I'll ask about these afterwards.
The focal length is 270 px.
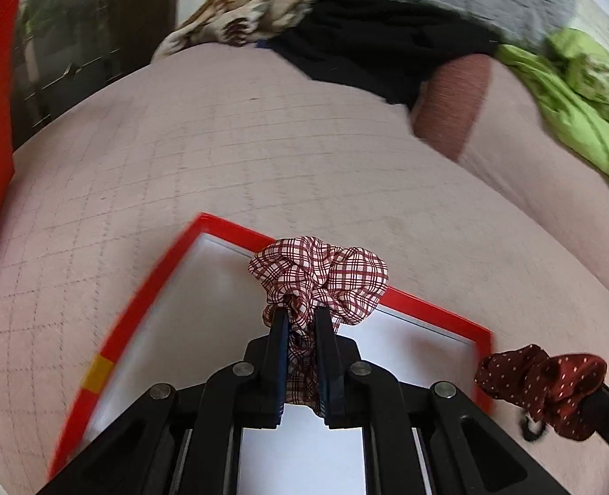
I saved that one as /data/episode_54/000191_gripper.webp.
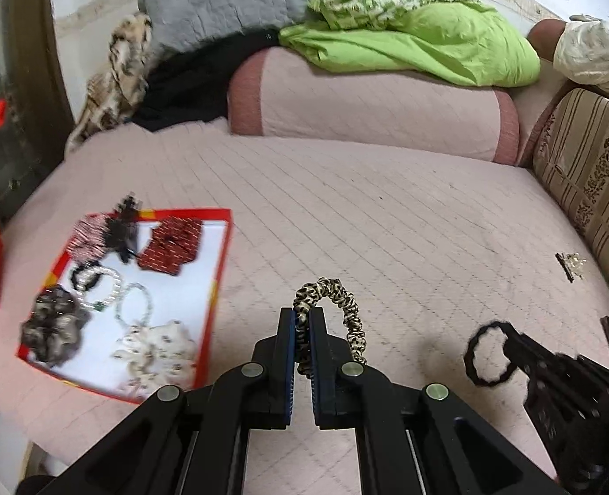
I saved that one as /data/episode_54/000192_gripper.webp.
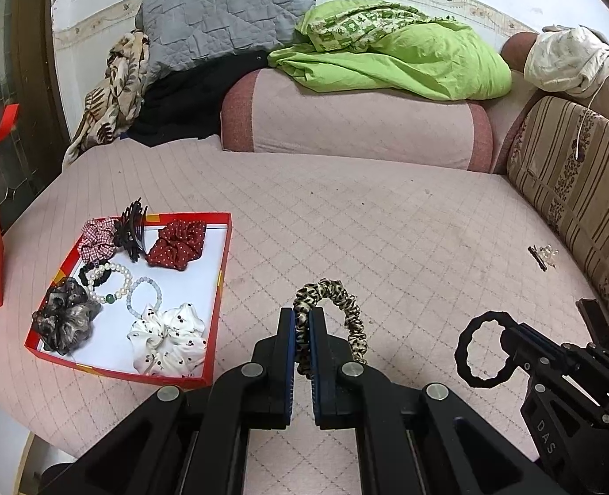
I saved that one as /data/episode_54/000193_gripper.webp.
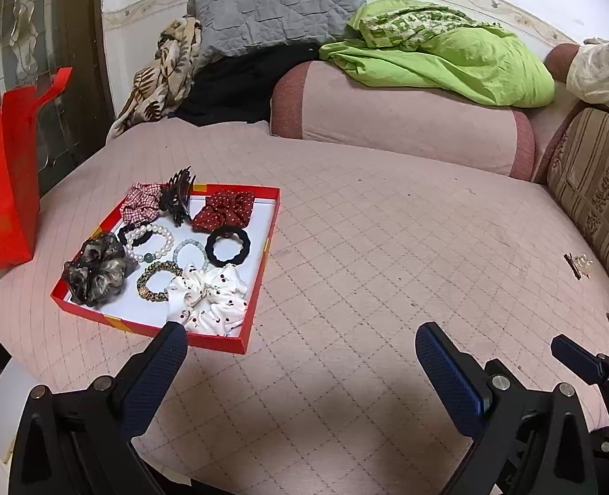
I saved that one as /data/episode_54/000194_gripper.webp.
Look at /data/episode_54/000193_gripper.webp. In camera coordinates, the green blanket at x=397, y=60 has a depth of 55.2cm.
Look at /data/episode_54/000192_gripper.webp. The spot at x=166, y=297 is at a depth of 27.9cm.
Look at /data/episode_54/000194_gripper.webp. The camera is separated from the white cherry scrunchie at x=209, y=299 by 24.5cm.
